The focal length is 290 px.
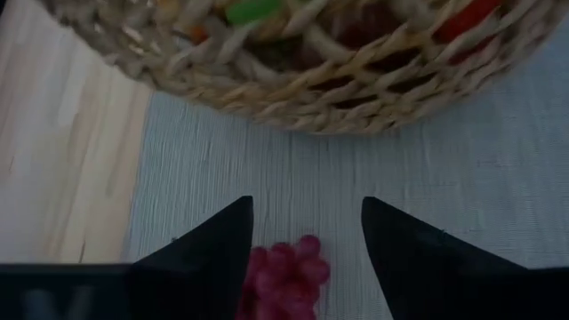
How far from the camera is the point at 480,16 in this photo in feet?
0.334

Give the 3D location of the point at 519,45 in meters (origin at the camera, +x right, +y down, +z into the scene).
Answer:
(0.107, -0.054, 0.131)

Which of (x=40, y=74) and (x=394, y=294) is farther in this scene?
(x=40, y=74)

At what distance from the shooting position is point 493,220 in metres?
0.186

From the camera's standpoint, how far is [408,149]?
0.208 meters

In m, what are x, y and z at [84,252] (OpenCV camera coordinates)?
(-0.169, 0.075, 0.237)

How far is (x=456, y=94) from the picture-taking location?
0.147 metres

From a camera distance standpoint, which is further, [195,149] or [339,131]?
[195,149]

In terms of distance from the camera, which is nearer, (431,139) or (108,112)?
(431,139)

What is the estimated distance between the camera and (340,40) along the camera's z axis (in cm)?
9.8

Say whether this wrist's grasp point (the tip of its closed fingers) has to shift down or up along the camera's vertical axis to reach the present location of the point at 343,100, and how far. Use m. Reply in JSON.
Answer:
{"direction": "up", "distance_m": 0.047}

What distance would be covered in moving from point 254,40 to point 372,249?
8.2 centimetres

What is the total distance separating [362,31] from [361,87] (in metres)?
0.027

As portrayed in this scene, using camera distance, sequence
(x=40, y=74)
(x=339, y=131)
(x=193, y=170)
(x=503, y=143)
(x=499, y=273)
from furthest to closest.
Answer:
(x=40, y=74)
(x=193, y=170)
(x=503, y=143)
(x=339, y=131)
(x=499, y=273)

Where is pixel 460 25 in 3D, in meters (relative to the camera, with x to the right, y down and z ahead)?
(0.062, -0.049, 0.102)

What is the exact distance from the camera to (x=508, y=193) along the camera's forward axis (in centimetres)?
18.8

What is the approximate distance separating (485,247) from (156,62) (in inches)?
8.46

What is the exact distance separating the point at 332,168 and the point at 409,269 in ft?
0.468

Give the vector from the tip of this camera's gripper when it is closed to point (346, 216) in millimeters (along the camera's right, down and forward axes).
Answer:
(32, 19, 95)

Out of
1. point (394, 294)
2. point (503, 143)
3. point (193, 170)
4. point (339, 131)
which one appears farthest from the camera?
point (193, 170)

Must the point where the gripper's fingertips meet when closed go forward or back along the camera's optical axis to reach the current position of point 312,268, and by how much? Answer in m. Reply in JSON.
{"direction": "forward", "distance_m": 0.066}

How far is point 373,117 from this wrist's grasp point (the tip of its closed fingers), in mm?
70

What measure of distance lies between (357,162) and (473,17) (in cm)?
12.4

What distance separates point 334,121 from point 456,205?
0.365ft

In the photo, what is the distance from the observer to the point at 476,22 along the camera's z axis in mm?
103

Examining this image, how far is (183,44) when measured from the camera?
104mm

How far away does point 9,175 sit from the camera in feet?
0.890
